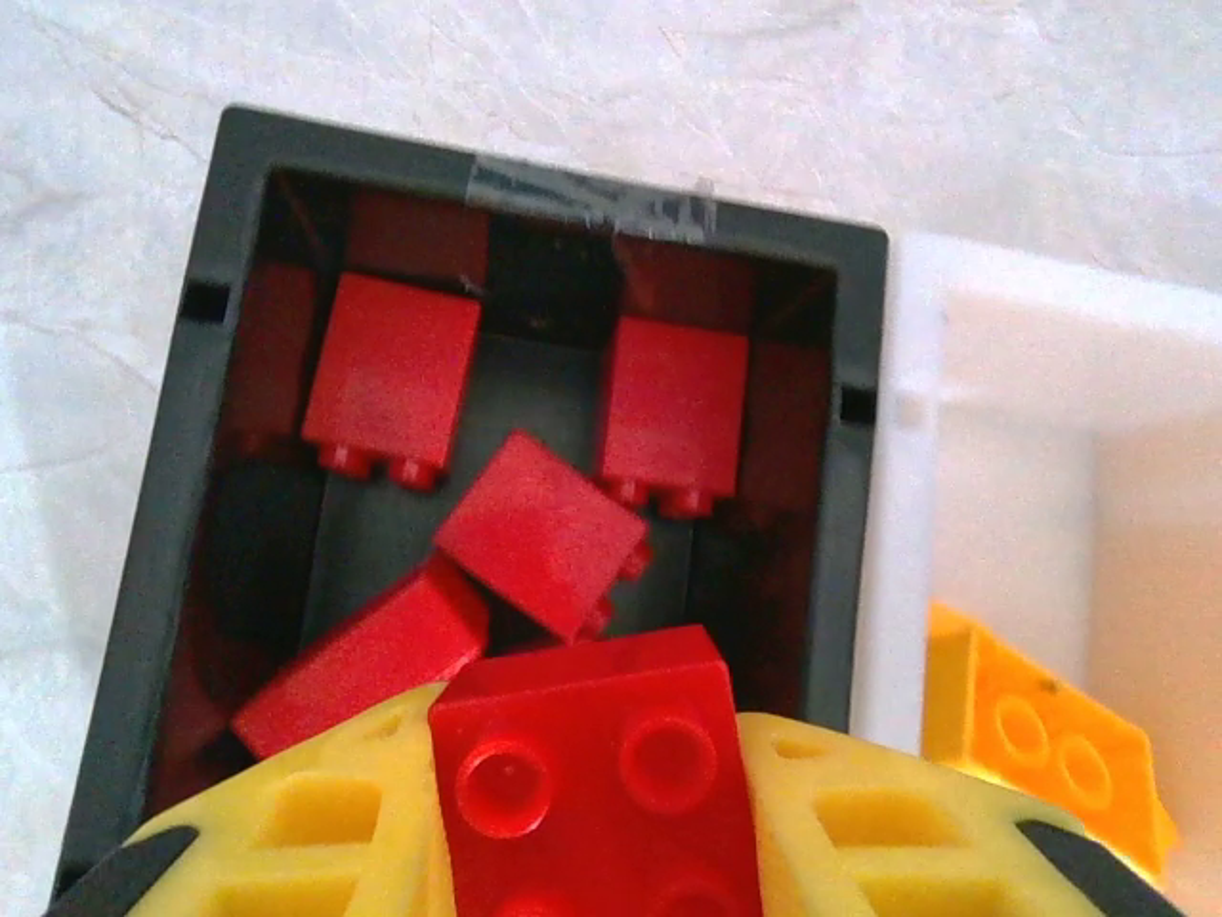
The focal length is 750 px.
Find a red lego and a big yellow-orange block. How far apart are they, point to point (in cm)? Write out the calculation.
Red lego: pixel (401, 342), depth ≈ 16.7 cm
Big yellow-orange block: pixel (1003, 717), depth ≈ 14.9 cm
Offset across the image ≈ 14.7 cm
Depth offset = 16.7 − 14.9 = 1.8 cm
Total distance = √(offset across the image² + depth offset²) = √(14.7² + 1.8²) = 14.8 cm
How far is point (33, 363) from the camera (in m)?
0.189
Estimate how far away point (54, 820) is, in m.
0.177
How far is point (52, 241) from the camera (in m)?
0.193
